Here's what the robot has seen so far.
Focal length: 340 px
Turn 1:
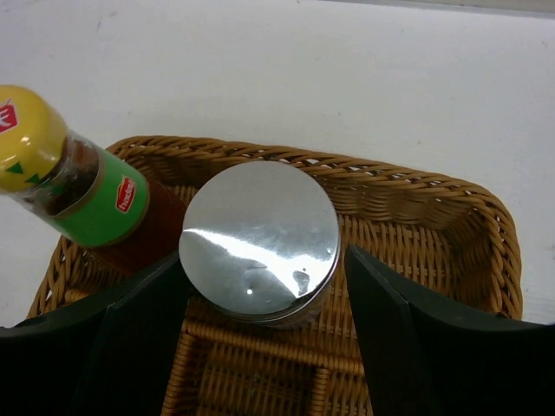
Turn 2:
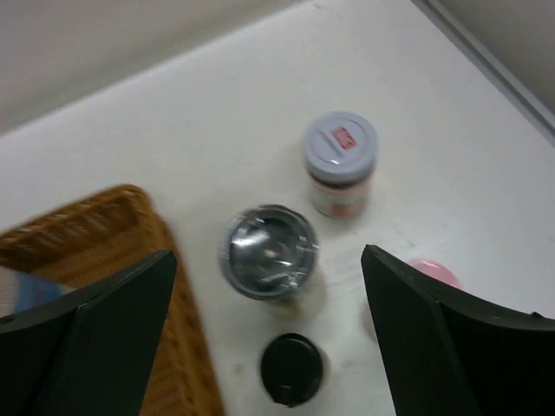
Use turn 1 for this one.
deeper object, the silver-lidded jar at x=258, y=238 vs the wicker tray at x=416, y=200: the wicker tray
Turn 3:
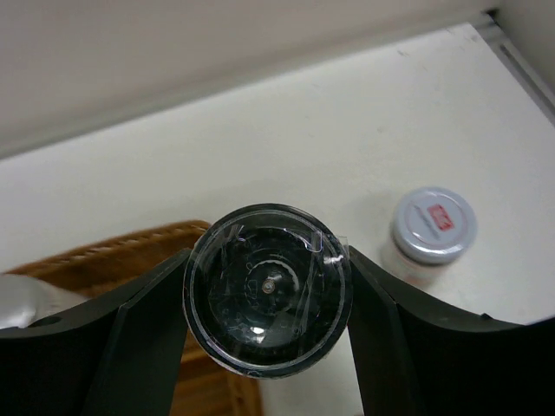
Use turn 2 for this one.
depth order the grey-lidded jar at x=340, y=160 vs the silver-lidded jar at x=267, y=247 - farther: the grey-lidded jar
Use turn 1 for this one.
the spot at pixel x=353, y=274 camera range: 0.138 metres
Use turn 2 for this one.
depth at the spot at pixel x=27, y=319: 0.075 metres
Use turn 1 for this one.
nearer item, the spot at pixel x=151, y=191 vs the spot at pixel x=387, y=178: the spot at pixel x=151, y=191
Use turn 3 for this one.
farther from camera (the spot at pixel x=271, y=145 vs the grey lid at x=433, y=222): the spot at pixel x=271, y=145
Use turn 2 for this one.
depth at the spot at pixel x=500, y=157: 0.351 metres
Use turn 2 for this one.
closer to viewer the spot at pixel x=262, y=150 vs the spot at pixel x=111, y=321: the spot at pixel x=111, y=321
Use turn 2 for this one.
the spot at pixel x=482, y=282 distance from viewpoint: 0.304 metres
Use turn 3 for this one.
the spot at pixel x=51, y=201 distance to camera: 0.462 metres
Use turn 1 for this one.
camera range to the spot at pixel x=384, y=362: 0.097 metres
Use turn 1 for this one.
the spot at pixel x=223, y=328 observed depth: 0.206 metres
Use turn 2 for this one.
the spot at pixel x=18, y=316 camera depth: 0.079 metres
